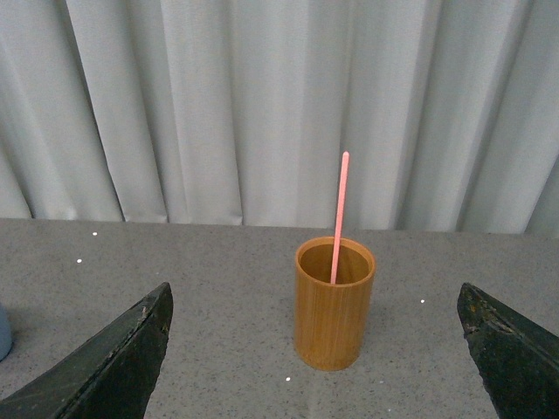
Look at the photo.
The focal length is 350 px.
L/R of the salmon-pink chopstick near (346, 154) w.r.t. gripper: Right.
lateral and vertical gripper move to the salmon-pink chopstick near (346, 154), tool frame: Right 0.064 meters, down 0.065 meters.
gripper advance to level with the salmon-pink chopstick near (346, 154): 0.285 meters.
